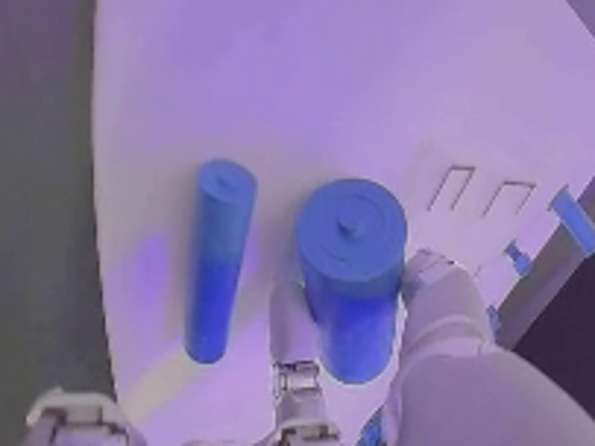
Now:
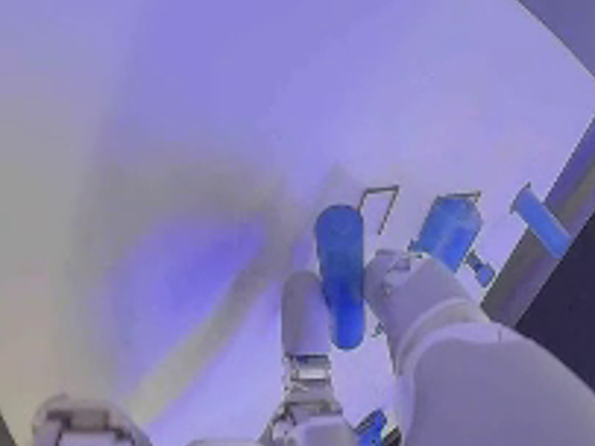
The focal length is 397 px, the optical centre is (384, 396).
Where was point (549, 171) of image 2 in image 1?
[584, 175]
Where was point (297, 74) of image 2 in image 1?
[416, 53]
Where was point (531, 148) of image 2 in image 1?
[573, 150]
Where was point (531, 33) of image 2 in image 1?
[588, 47]
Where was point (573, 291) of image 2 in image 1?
[589, 296]
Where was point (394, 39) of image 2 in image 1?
[488, 38]
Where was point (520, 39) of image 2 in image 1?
[579, 51]
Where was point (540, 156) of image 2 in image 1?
[579, 159]
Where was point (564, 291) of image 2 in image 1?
[581, 295]
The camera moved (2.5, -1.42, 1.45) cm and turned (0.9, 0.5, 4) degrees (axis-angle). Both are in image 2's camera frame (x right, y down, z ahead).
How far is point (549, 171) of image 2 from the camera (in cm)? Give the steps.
In image 1: (584, 175)
Lens distortion: too large to triangulate
Depth by eye ≈ 28.0 cm
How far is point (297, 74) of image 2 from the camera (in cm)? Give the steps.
In image 1: (416, 53)
Lens distortion: too large to triangulate
Depth by eye ≈ 8.7 cm
